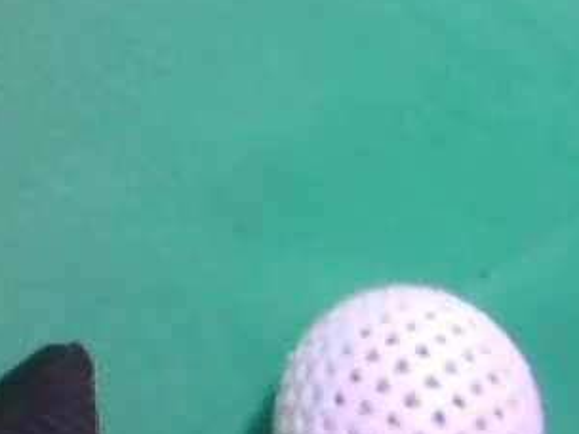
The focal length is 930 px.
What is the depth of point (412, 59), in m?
0.162
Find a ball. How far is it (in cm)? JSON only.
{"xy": [412, 425], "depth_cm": 12.3}
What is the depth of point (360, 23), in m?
0.162
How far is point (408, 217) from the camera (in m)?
0.162
